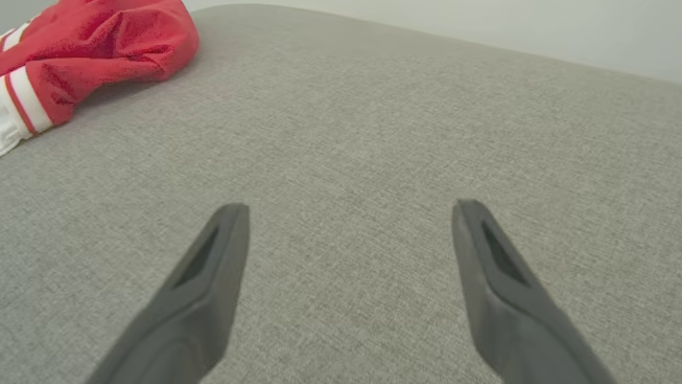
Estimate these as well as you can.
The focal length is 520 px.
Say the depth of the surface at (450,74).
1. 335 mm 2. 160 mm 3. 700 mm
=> 1
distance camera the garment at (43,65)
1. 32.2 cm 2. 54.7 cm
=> 1
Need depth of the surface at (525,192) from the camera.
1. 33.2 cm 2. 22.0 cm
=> 2
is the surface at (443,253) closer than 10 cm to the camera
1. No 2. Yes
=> 1
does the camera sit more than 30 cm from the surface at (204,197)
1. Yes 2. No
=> 2
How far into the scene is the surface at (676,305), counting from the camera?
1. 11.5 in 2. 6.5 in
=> 2
